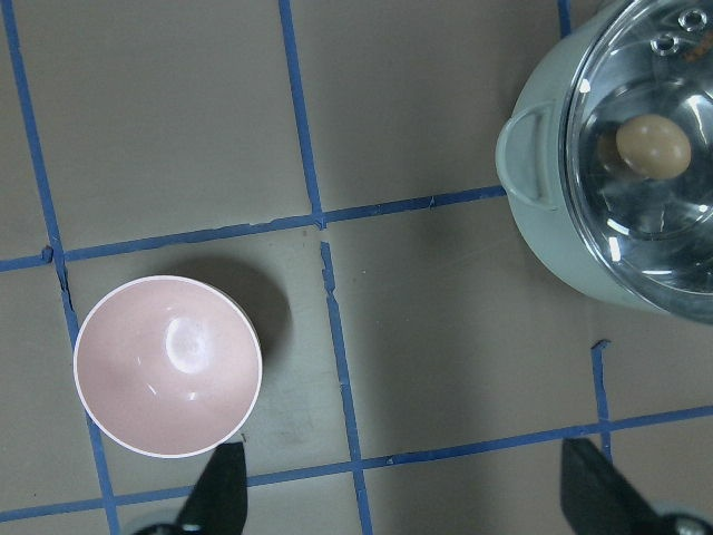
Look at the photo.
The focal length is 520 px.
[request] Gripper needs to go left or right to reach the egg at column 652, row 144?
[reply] right
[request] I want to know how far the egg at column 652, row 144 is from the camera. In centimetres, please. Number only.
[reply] 38.9
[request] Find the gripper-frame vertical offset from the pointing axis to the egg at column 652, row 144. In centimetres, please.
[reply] up by 12.5
